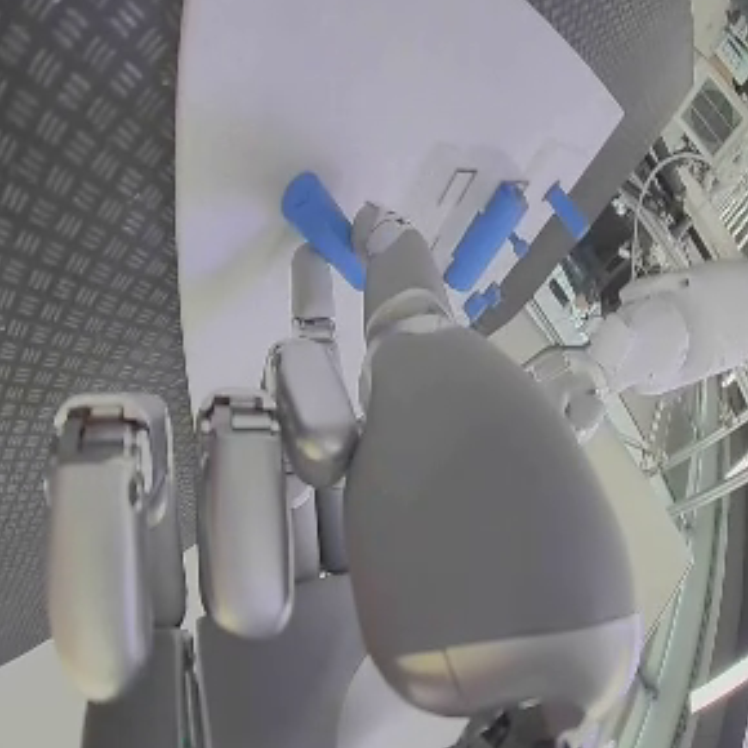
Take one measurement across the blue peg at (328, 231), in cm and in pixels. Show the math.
Real size ≈ 1.6 cm
Edge pixels: (312, 246), (347, 216)
Size in the image = √((347 − 312)² + (246 − 216)²) = 46 px
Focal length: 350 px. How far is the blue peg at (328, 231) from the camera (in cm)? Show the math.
Depth = focal length × real size ÷ size in the image = 350 × 1.6 ÷ 46 = 12.2 cm
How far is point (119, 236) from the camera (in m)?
0.085
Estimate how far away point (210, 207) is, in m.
0.097
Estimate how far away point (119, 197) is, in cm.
7.8
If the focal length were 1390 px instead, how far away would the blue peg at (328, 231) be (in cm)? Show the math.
Depth = focal length × real size ÷ size in the image = 1390 × 1.6 ÷ 46 = 48.3 cm
